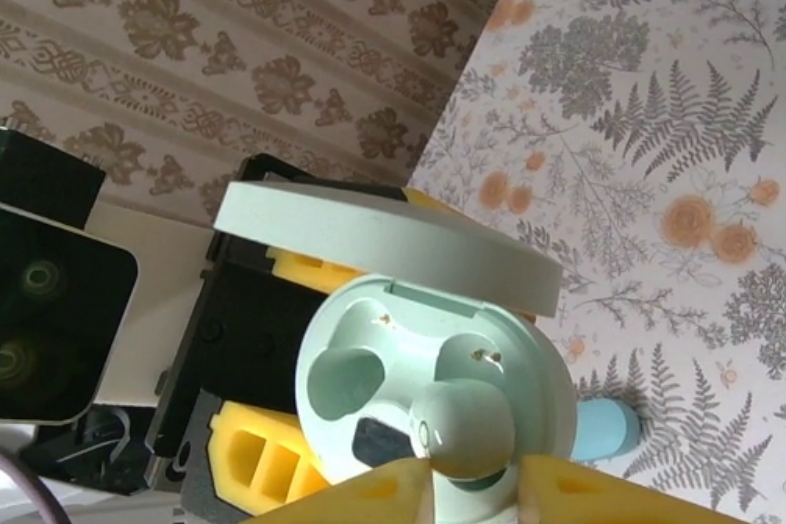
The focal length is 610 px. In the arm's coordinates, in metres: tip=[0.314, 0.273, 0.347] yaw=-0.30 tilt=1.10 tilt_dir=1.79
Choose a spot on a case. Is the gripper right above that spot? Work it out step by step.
Case: at (357, 344)
Spot straight below the gripper: (476, 484)
Offset right in the picture ≈ -0.028 m
Offset up in the picture ≈ 0.028 m
Picture right, in the arm's axes = (cos(yaw), sin(yaw)) = (cos(-0.30), sin(-0.30)) = (0.955, -0.296)
Picture up, in the arm's axes = (-sin(yaw), cos(yaw)) = (0.296, 0.955)
Move = offset right × picture right + offset up × picture up = -0.028 × (0.955, -0.296) + 0.028 × (0.296, 0.955) = (-0.018, 0.035) m
Target = tip + move = (0.314, 0.273) + (-0.018, 0.035) = (0.296, 0.308) m
Distance to move = √((-0.018)² + 0.035²) = 0.039 m
Lined up (within 0.02 m)? 0.039 ≥ 0.02, so no
